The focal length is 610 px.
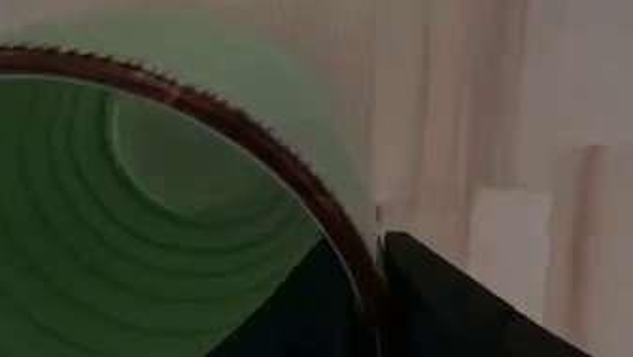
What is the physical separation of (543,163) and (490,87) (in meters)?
0.049

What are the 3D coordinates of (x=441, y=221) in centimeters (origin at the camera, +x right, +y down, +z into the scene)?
(6.8, 2.4, 33.5)

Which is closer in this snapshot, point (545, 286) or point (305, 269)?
point (305, 269)

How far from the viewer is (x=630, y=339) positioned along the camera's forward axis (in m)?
0.340

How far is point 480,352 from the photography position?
0.065 meters

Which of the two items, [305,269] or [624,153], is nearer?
[305,269]

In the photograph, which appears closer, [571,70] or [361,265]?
[361,265]

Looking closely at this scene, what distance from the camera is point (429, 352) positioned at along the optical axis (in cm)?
7.6

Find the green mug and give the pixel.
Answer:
(70, 238)

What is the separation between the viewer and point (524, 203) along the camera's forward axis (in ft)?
1.075

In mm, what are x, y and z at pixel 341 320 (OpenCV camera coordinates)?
(3, 17, 74)

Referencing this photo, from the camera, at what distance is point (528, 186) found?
1.068ft

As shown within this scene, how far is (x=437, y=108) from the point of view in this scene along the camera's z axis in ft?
1.052

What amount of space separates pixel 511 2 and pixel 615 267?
15.3 cm

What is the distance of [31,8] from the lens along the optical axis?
181 mm

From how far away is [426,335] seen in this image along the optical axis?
0.077 metres

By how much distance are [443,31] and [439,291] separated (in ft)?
0.828

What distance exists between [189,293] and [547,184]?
0.234m
